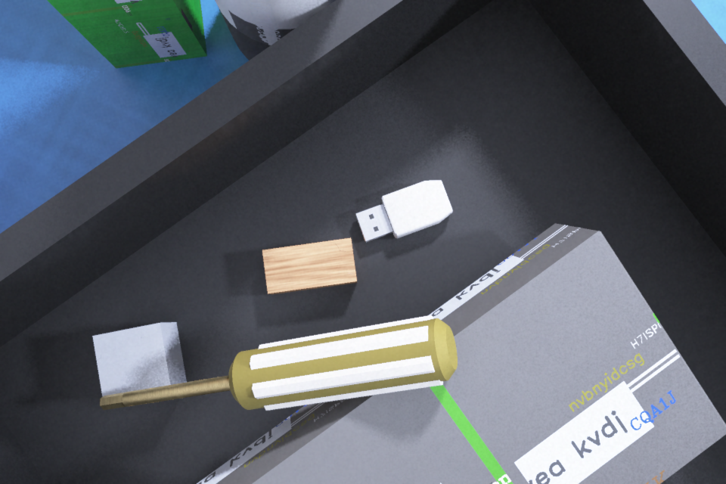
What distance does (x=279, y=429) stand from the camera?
0.286m

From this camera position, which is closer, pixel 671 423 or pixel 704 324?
pixel 671 423

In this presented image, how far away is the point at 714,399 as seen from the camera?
312 millimetres

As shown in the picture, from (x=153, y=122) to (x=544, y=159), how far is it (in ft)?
0.536

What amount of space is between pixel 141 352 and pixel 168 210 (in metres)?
0.054

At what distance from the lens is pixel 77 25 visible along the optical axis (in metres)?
0.280

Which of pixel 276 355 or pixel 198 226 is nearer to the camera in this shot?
pixel 276 355

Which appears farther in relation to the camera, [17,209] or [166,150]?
[17,209]

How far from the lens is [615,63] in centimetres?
29.6

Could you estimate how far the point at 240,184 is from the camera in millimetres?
321

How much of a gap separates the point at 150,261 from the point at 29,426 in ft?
0.267

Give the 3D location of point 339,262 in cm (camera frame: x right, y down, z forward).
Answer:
(-0.9, 0.8, 30.4)

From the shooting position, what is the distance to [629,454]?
0.884 feet

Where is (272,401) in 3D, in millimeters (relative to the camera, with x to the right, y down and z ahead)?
(-30, 53, 258)

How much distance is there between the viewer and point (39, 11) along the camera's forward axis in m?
0.331

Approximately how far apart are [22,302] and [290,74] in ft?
0.421

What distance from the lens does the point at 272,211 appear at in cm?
32.0
